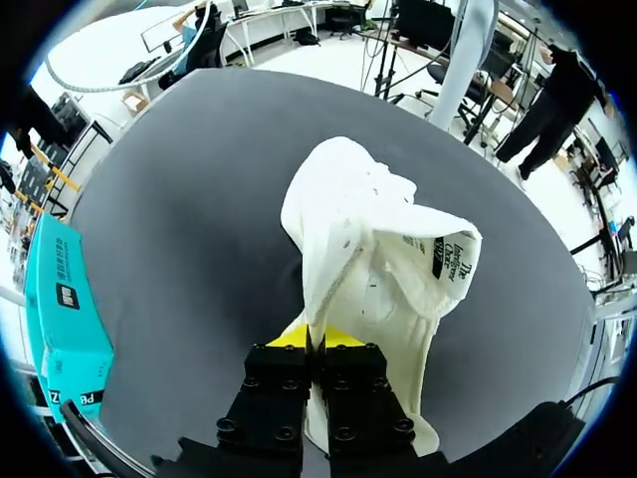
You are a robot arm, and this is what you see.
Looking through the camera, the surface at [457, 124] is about 134.6 cm away.
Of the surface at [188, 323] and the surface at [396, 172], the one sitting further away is the surface at [396, 172].
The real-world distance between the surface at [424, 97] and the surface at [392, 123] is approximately 189.1 cm.
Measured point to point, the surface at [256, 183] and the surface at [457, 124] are 198.1 cm apart.
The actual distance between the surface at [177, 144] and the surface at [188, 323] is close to 35.1 cm.
